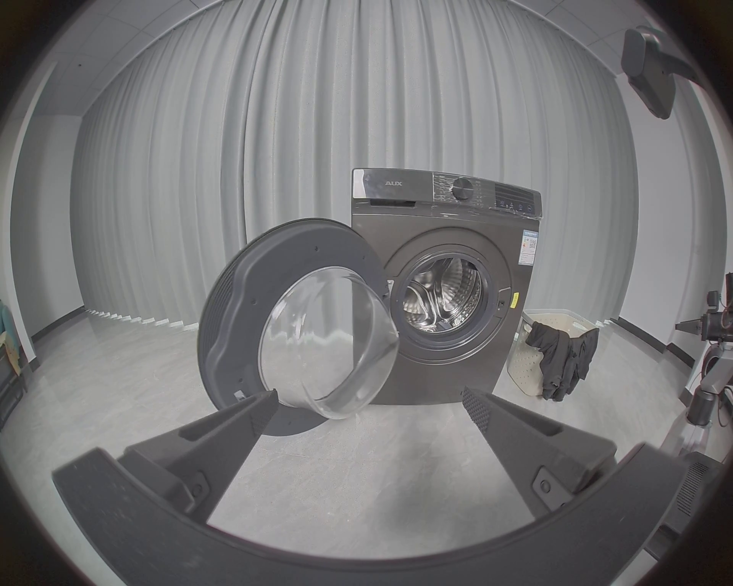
Question: Check which of pixel (377,132) and pixel (190,313) is farther from the camera.
Answer: Pixel (190,313), by depth.

Question: Check which of pixel (538,288) and pixel (272,182) is farther from the camera.
Answer: Pixel (538,288), by depth.

Question: Check which of pixel (396,271) and pixel (305,192) is farther from the camera.
Answer: Pixel (305,192), by depth.

